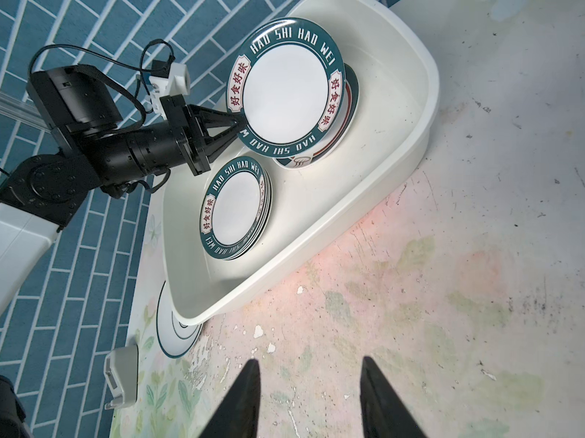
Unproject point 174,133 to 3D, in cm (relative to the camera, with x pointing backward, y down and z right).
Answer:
(-32.2, -10.0, -14.7)

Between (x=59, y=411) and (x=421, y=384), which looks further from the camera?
(x=59, y=411)

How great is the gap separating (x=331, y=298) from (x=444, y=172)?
0.199 metres

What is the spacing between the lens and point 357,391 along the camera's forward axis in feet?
0.909

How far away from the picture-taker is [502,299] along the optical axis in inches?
8.66

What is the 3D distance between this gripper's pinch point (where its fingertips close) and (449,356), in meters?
0.221

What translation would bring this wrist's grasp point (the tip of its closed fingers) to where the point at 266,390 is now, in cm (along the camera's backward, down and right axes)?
(-26.0, 18.0, -4.1)

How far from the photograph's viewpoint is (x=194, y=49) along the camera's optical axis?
501 millimetres

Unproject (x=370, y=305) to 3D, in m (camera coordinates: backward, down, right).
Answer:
(-0.293, 0.099, 0.095)

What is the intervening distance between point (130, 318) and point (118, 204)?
0.312 m

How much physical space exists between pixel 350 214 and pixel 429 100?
0.125 metres

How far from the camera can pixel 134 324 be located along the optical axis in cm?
65.0

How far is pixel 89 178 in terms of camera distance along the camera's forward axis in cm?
30.1

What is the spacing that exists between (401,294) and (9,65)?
32.31 inches

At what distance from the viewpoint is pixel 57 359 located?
594mm

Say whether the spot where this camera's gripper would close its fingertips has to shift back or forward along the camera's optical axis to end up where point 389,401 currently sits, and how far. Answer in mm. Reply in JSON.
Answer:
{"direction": "back", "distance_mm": 25}

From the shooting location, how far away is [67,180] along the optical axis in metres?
0.287

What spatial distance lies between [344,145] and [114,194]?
32.9cm

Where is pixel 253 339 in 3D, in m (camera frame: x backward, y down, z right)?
(-0.391, 0.181, -0.061)

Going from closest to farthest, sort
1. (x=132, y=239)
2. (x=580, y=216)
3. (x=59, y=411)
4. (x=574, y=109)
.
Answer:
(x=580, y=216) < (x=574, y=109) < (x=59, y=411) < (x=132, y=239)

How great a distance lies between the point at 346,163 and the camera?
36.0cm

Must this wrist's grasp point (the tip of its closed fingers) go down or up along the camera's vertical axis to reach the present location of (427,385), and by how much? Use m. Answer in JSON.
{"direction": "down", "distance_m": 0.105}

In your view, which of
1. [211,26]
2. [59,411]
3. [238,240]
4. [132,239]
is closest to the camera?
[238,240]

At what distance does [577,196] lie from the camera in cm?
20.7

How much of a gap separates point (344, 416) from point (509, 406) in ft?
0.535

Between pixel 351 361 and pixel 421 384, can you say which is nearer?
pixel 421 384

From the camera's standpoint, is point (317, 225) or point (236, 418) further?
point (317, 225)
